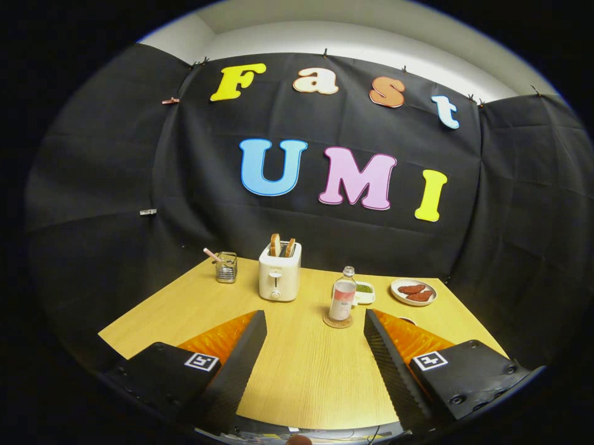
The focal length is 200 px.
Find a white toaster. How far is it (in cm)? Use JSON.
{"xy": [279, 267], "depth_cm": 56.6}
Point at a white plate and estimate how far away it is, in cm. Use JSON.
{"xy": [406, 282], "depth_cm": 77.7}
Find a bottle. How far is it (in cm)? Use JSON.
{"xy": [346, 286], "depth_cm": 49.3}
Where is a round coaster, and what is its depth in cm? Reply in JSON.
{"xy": [346, 323], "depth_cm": 51.6}
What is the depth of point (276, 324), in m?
0.487
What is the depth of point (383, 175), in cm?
88.2
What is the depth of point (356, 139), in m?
0.832
